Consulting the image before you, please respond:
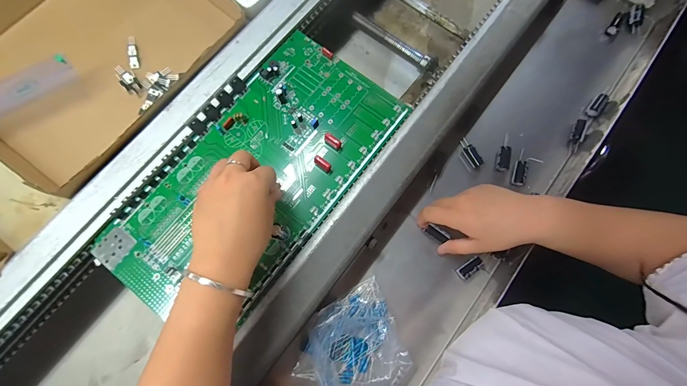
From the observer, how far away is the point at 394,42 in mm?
486

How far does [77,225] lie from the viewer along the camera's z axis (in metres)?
0.34

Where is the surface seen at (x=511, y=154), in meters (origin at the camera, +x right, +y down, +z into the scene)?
(0.223, -0.052, 0.416)

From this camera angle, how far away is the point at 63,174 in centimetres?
37.1

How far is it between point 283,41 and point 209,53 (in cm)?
9.3

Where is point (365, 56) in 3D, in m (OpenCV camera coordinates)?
(0.037, -0.229, 0.522)

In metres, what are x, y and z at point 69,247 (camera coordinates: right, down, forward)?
(-0.300, 0.060, 0.343)

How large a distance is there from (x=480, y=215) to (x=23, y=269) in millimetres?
493

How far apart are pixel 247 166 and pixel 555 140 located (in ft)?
1.36

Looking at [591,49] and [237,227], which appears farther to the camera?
[591,49]

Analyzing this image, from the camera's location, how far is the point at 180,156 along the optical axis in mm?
369

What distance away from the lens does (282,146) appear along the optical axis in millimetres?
376

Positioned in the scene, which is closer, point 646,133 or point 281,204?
point 281,204

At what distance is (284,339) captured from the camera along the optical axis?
32.1 centimetres

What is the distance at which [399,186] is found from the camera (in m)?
0.35

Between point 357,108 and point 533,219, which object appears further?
point 357,108

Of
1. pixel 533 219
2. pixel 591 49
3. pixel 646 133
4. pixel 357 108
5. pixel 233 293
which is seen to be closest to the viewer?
pixel 233 293

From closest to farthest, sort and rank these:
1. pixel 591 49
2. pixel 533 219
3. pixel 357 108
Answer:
1. pixel 533 219
2. pixel 357 108
3. pixel 591 49

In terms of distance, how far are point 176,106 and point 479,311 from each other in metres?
0.43

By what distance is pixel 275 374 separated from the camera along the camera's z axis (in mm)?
411

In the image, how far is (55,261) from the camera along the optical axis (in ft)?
1.10

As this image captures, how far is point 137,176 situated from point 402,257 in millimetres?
327

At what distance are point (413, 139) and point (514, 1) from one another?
0.798ft
